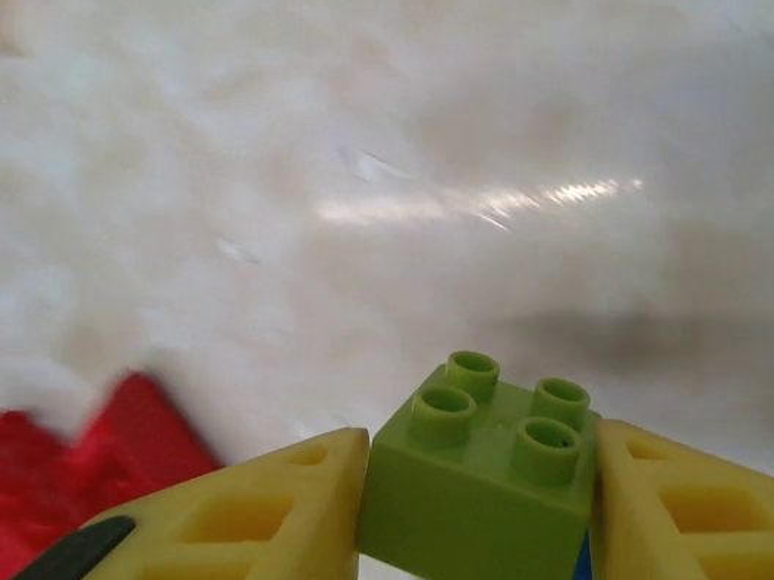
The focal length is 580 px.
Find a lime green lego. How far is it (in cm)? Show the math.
Location: (480, 479)
Edges: (370, 453), (593, 490)
Apparent size = √((593 - 370)² + (490 - 453)²) = 226 px
Actual size ≈ 3.1 cm
Depth = focal length × actual size / apparent size = 580 × 3.1 / 226 = 8.0 cm
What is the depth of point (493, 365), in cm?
10.0
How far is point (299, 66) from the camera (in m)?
0.15
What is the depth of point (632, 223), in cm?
12.5
